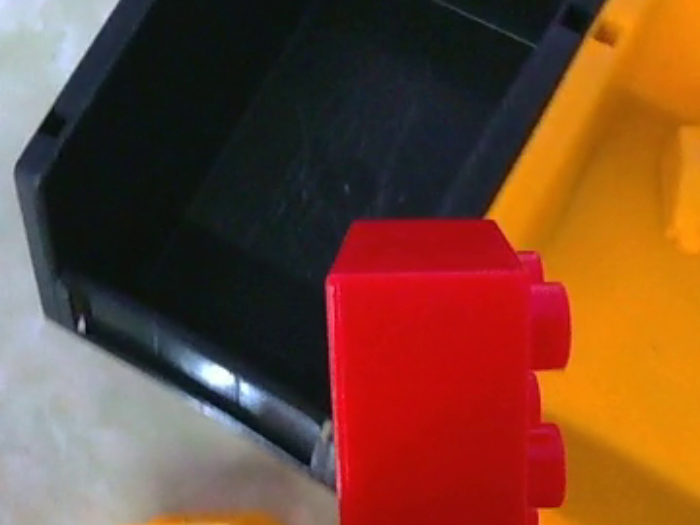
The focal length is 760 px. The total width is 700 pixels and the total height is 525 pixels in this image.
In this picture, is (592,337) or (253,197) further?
(253,197)

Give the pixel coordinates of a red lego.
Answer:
(432,446)

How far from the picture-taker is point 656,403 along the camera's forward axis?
24.2 centimetres

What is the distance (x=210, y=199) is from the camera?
288mm

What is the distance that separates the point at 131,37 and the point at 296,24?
87 millimetres

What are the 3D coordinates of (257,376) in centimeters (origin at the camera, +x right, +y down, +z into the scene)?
(-2.7, 3.4, 22.9)

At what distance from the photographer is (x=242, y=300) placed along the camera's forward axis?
279 millimetres

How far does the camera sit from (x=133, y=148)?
24.5 centimetres

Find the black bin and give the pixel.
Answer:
(127, 115)

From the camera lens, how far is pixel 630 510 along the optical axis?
0.237 metres

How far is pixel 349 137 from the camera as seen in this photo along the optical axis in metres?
0.282

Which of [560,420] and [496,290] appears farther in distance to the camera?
[560,420]

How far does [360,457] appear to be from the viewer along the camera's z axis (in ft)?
0.237

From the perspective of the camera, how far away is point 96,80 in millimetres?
220

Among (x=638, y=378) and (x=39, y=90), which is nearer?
(x=638, y=378)

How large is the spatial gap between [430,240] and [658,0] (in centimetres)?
15.0

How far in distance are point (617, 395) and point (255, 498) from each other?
130 millimetres

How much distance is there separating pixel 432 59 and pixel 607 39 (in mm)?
95

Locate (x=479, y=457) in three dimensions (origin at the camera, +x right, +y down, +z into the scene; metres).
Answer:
(0.012, 0.019, 0.071)
